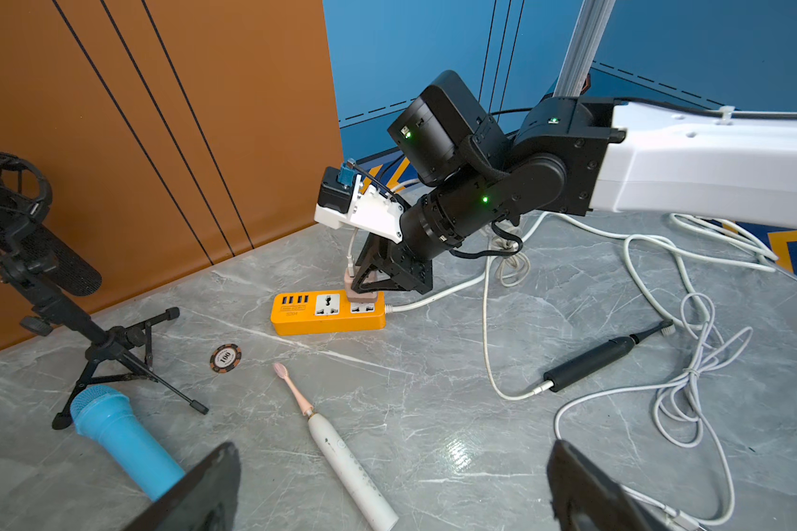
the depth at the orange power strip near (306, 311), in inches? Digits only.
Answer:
17.4
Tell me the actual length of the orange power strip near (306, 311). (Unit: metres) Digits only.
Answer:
0.157
